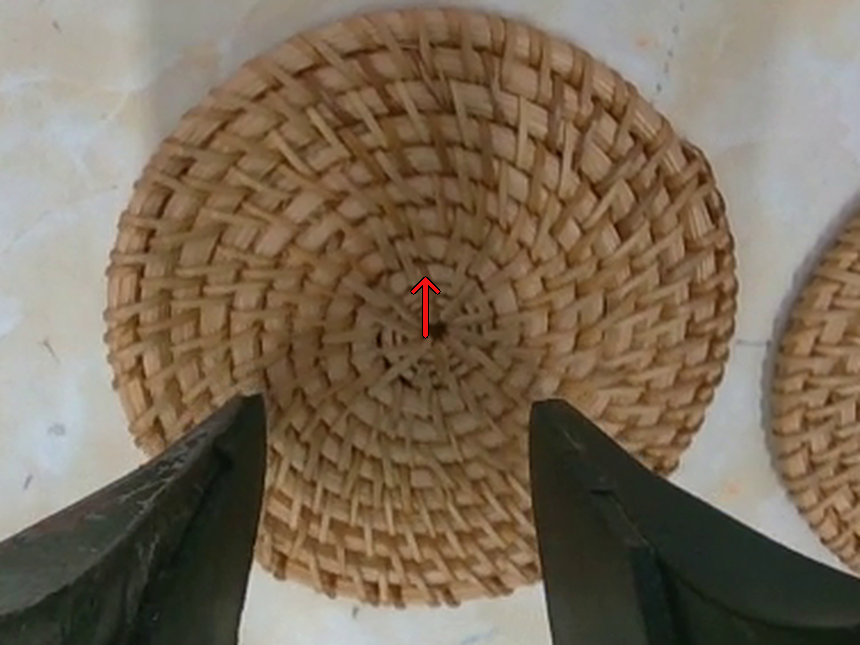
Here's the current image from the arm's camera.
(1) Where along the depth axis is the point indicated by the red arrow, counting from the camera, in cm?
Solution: around 15.0 centimeters
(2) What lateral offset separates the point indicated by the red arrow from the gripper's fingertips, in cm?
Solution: 0.5 centimeters to the right
